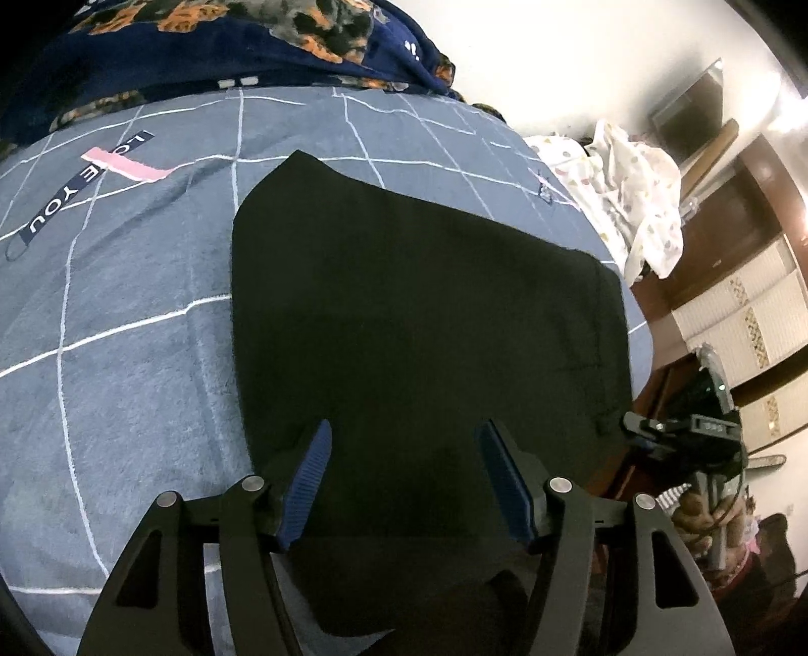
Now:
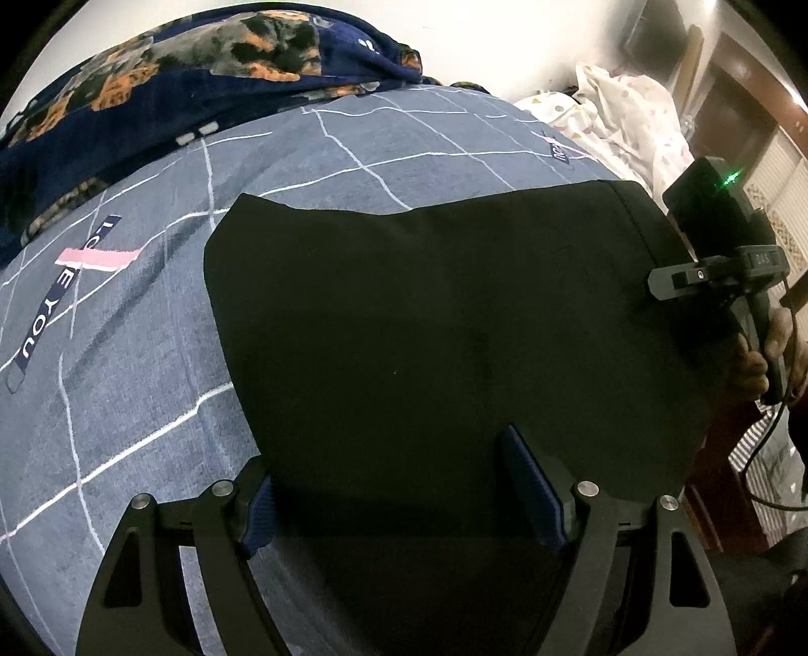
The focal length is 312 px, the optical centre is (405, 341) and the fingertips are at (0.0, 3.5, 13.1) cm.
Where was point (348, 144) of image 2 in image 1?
[362, 135]
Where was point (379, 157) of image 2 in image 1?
[383, 155]
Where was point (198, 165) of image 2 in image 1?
[233, 113]
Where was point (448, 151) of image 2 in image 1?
[444, 165]
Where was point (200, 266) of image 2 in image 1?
[221, 202]
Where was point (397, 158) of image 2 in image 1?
[398, 160]
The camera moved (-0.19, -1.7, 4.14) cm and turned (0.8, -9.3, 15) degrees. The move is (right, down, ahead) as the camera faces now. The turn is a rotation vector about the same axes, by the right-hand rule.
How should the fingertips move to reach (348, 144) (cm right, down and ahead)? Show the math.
In image 1: (362, 135)
Lens distortion: too large to triangulate
Depth ≈ 24.1 cm
Right of the camera ≈ -5.2 cm
Down from the camera ≈ -18.2 cm
Offset = (right, down, depth) - fingertips = (-5.2, -18.2, 24.1) - (0.0, 3.5, 13.1) = (-5.2, -21.7, 11.0) cm
Between the fingers? no
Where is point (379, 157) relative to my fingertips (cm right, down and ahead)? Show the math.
In image 1: (383, 155)
Lens distortion: too large to triangulate
Depth ≈ 23.5 cm
Right of the camera ≈ -2.2 cm
Down from the camera ≈ -15.9 cm
Offset = (right, down, depth) - fingertips = (-2.2, -15.9, 23.5) - (0.0, 3.5, 13.1) = (-2.2, -19.4, 10.4) cm
Between the fingers? no
